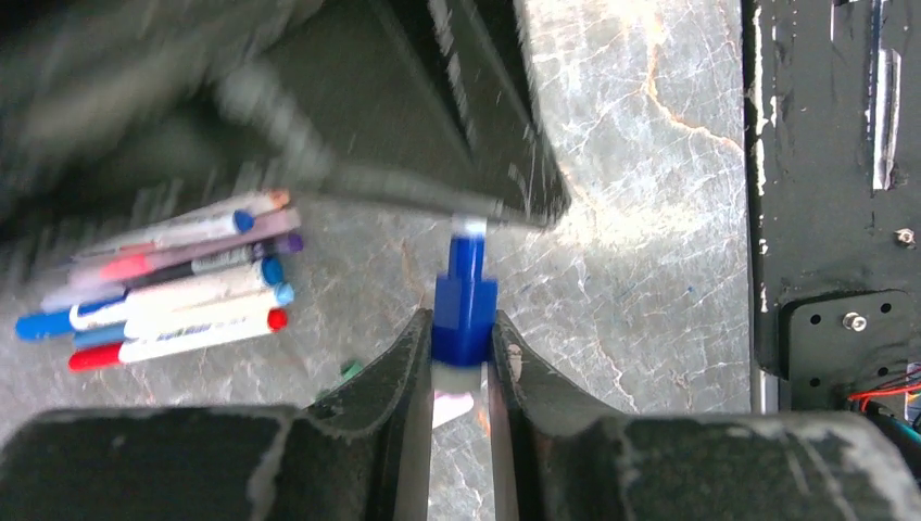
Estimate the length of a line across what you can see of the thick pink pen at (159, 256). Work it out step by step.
Real size ≈ 12.2 cm
Edges: (69, 281), (300, 218)
Size in pixels = sqrt((300 - 69)^2 + (281 - 218)^2) = 239 px
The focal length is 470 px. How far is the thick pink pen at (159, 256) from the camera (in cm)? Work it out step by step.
Depth = focal length * real size / size in pixels = 470 * 12.2 / 239 = 24.0 cm
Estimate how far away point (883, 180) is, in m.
0.253
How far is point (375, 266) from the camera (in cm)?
26.1
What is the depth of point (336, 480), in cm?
3.2
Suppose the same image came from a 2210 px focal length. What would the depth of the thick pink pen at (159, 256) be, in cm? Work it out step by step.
Depth = focal length * real size / size in pixels = 2210 * 12.2 / 239 = 112.8 cm
